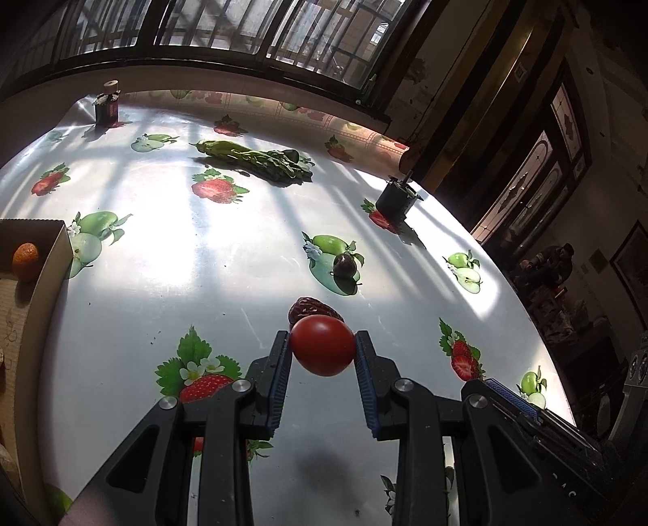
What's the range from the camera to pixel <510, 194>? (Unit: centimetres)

Around 206.4 cm.

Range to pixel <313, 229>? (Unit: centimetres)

Around 29.8 cm.

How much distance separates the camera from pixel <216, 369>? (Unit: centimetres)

Around 14.6 cm.

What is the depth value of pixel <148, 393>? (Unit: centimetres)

Around 11.3 cm.

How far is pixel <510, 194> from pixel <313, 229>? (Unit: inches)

Around 112.1 in.

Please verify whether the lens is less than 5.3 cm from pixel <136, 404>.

No.

